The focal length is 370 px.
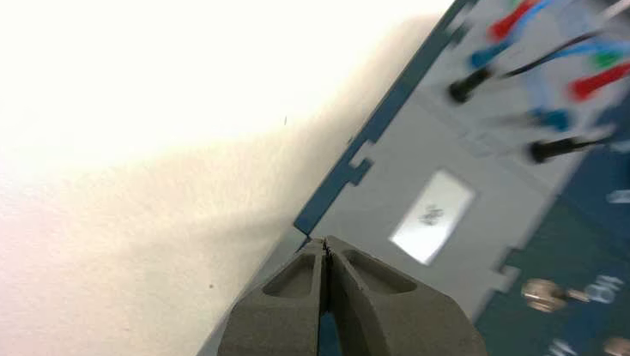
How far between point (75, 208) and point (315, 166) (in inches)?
6.85

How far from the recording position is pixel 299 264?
10.7 cm

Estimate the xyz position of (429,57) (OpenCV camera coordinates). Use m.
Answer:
(0.064, -0.068, 0.214)

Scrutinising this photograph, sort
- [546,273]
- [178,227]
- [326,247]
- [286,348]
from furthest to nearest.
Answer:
[178,227] > [546,273] > [326,247] > [286,348]

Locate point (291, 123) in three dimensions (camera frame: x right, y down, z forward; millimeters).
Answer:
(-17, -39, 268)

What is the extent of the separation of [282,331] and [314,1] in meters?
0.262

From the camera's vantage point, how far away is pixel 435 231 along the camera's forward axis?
0.205 meters

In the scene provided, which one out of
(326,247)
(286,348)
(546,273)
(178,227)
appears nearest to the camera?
(286,348)

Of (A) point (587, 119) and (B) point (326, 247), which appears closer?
(B) point (326, 247)

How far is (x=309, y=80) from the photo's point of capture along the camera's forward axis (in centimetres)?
27.2

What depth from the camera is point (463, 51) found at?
0.707 ft

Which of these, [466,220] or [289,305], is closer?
[289,305]

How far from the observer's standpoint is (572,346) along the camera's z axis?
0.668 ft

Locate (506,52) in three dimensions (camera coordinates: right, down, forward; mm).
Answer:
(109, -71, 217)

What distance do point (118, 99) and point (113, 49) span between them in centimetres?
3.9

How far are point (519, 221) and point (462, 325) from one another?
159 millimetres

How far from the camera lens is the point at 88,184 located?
0.844 feet

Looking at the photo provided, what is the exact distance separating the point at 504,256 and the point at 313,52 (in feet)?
0.604

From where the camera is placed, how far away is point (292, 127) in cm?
26.8

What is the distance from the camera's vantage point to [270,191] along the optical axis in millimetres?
263

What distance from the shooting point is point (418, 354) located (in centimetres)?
7.0

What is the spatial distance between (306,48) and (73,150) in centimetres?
18.5

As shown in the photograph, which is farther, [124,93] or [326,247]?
[124,93]
